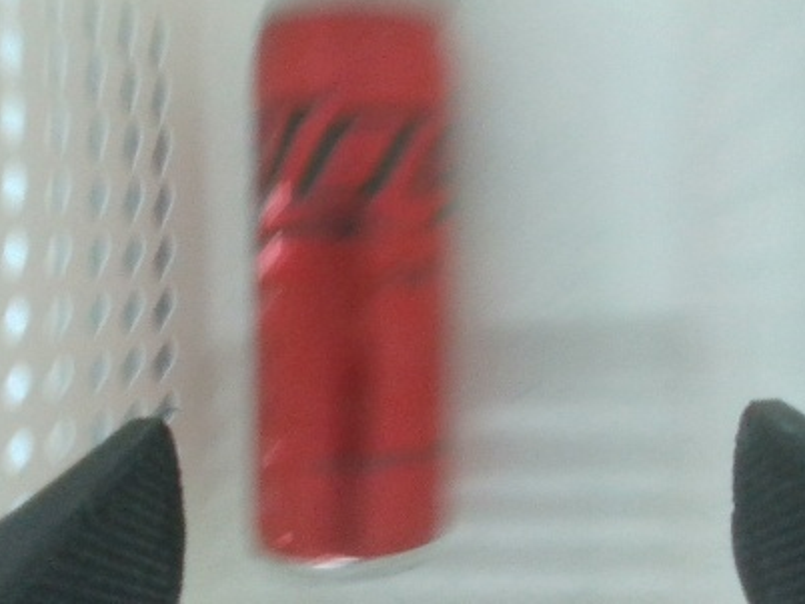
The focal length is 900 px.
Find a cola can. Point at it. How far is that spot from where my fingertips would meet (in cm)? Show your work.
Where the fingertips would meet: pixel (466, 466), depth ≈ 11.9 cm
Cola can: pixel (355, 275), depth ≈ 21.8 cm
Forward = object depth − fingertip depth = 21.8 − 11.9 = 9.9 cm
Right of the fingertips ≈ -2.4 cm
Down from the fingertips ≈ -2.2 cm
Straight-line distance = √(forward² + right² + down²) = √(9.9² + (-2.4)² + (-2.2)²) = 10.4 cm
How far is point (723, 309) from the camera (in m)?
0.263
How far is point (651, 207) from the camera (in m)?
0.262
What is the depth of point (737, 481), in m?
0.118
